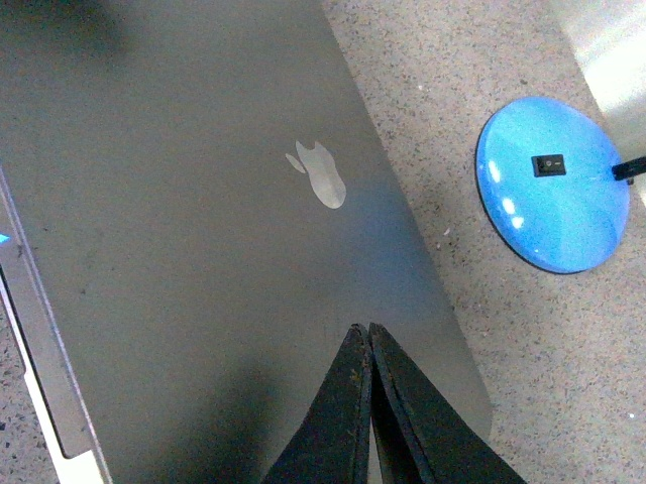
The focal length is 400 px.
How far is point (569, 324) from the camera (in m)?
0.288
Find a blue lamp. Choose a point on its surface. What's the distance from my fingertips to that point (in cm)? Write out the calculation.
Where the fingertips would meet: at (355, 337), depth ≈ 10.0 cm
Blue lamp: at (552, 175), depth ≈ 27.6 cm
Forward = object depth − fingertip depth = 27.6 − 10.0 = 17.6 cm
Right of the fingertips ≈ 15.1 cm
Down from the fingertips ≈ -7.2 cm
Distance = √(forward² + right² + down²) = √(17.6² + 15.1² + (-7.2)²) = 24.3 cm
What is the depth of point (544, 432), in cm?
26.0
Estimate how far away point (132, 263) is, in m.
0.101
